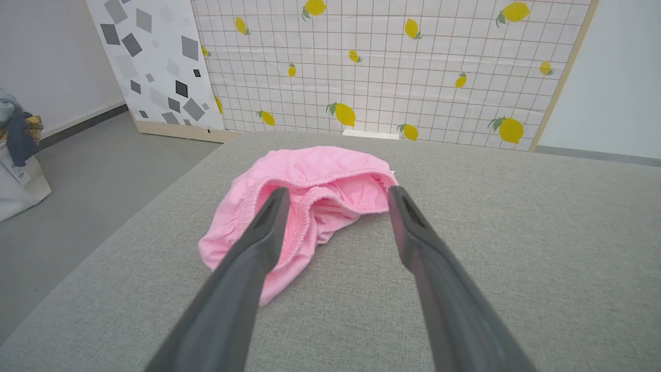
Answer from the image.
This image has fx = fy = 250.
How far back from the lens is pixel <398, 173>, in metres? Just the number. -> 0.369
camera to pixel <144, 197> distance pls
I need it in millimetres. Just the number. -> 941
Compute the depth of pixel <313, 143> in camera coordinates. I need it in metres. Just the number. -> 0.469
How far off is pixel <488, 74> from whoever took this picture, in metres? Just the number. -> 0.785
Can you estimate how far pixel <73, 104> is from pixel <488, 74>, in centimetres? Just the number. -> 196.9
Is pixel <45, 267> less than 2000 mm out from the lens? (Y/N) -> Y
